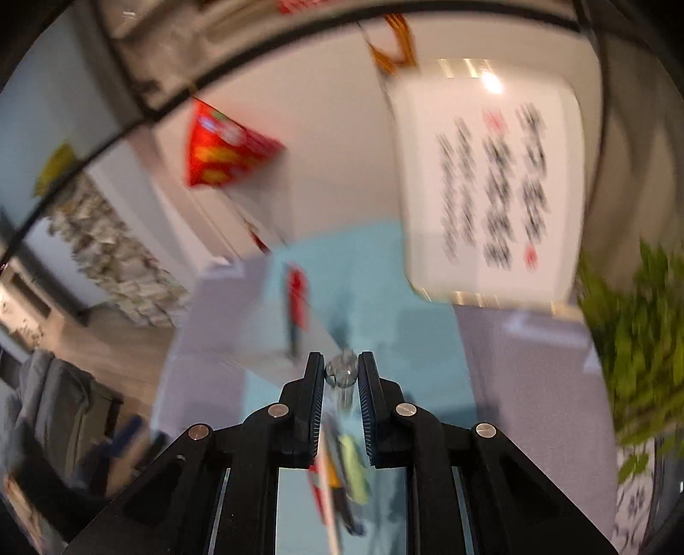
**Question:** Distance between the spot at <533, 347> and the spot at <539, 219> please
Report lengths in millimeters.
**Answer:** 126 mm

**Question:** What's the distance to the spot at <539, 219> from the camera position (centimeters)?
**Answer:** 19.1 cm

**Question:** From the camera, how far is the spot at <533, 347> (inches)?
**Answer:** 8.2 in

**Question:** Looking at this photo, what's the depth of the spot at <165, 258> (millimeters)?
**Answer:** 696 mm

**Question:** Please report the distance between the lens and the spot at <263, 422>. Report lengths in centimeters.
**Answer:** 7.2 cm

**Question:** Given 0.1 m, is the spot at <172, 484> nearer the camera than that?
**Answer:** yes

